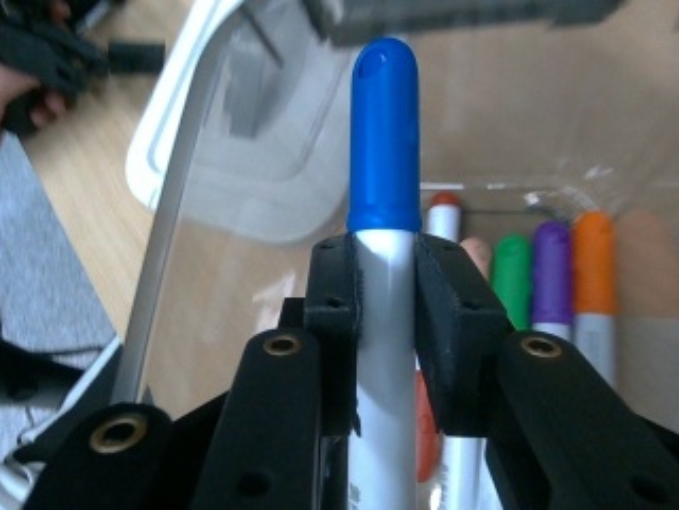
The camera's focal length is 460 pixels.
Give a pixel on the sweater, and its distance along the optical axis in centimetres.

Not found.

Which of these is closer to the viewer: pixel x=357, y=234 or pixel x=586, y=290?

Pixel x=357, y=234.

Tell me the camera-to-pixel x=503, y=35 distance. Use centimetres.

16.2 cm.

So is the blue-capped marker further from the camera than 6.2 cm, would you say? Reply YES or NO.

YES.

